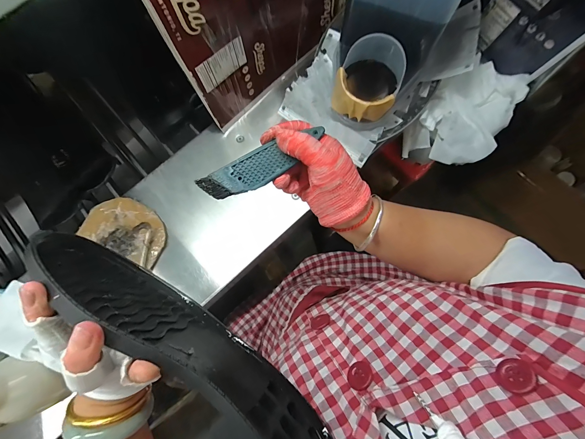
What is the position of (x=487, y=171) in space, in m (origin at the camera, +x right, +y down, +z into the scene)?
(0.674, -0.166, 0.941)

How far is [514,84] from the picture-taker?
0.459 metres

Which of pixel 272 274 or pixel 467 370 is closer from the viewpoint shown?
pixel 467 370

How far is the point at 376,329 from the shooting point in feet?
0.881

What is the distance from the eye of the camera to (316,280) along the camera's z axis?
50.1 cm

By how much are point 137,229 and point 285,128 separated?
1.068ft

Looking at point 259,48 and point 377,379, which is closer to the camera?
point 377,379

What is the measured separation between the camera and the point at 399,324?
25.9 centimetres

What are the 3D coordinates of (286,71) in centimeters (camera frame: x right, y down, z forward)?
(-1.1, -28.1, 51.6)

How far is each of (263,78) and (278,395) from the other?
0.473 m

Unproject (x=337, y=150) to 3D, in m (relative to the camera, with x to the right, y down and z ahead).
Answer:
(0.044, -0.068, 0.270)

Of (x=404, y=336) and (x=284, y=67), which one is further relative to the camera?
(x=284, y=67)

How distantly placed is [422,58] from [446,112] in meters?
0.110

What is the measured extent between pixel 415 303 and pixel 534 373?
0.094 meters

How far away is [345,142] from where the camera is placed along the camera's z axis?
0.419 metres

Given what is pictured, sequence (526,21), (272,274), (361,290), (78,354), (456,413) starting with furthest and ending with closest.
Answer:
(272,274) > (526,21) > (361,290) > (456,413) > (78,354)

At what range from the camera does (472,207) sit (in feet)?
3.562

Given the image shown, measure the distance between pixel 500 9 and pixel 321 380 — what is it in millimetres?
575

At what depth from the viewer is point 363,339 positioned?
0.867 feet

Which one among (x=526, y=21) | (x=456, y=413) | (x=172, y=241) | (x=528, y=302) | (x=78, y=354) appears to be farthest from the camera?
(x=172, y=241)

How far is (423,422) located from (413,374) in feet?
0.106

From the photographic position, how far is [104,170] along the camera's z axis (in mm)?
505
